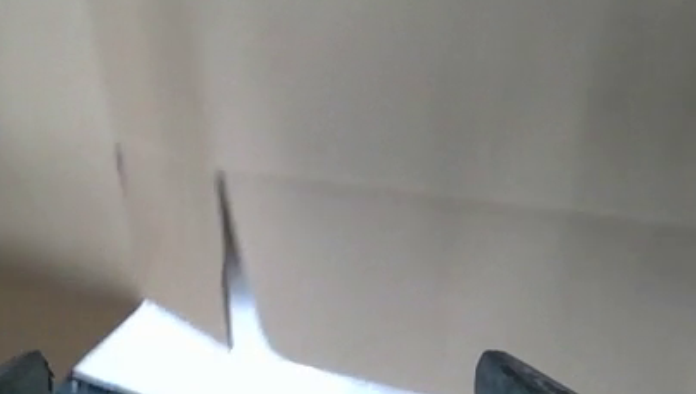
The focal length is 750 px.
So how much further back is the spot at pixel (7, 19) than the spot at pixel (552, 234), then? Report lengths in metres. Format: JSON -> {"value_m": 0.054}
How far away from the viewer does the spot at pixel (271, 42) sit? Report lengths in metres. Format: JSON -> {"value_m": 0.214}
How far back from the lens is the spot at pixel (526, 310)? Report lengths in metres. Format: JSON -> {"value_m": 0.212}
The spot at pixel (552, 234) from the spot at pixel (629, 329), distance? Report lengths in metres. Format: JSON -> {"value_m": 0.033}
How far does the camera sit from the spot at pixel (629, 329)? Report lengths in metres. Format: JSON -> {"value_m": 0.201}
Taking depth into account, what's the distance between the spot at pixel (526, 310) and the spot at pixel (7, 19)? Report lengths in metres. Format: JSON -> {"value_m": 0.197}
